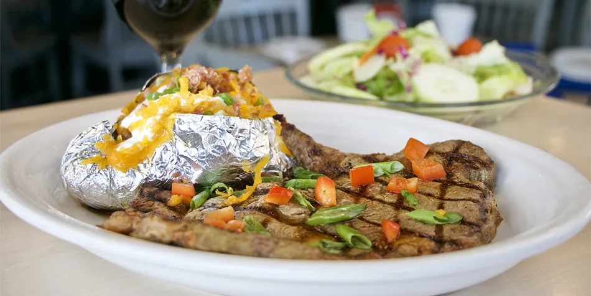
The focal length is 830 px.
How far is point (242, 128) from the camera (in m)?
0.469
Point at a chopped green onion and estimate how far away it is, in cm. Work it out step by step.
Location: (336, 214)
Endpoints: (306, 221), (366, 207)
Size in the image = sqrt((366 - 306)^2 + (221 - 207)^2) = 62 px
Actual size: about 3.1 cm
Depth = focal length * actual size / size in the image = 830 * 3.1 / 62 = 41.5 cm
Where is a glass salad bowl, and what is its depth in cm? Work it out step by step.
Location: (451, 109)
Endpoints: (295, 85), (554, 86)
Size in the image = sqrt((554 - 295)^2 + (86 - 85)^2) = 259 px
Actual size: about 18.8 cm
Depth = focal length * actual size / size in the image = 830 * 18.8 / 259 = 60.2 cm
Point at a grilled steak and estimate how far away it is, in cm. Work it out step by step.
Location: (376, 196)
Endpoints: (106, 227), (491, 196)
Size in the image = sqrt((491 - 106)^2 + (227 - 196)^2) = 386 px
Actual size: about 19.5 cm
Depth = focal length * actual size / size in the image = 830 * 19.5 / 386 = 41.9 cm
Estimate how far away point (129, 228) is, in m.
0.394
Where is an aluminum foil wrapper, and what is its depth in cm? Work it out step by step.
Location: (175, 159)
Endpoints: (63, 177), (275, 140)
Size in the image = sqrt((275 - 63)^2 + (177 - 140)^2) = 215 px
Actual size: about 12.1 cm
Depth = focal length * actual size / size in the image = 830 * 12.1 / 215 = 46.7 cm
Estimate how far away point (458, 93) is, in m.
0.635
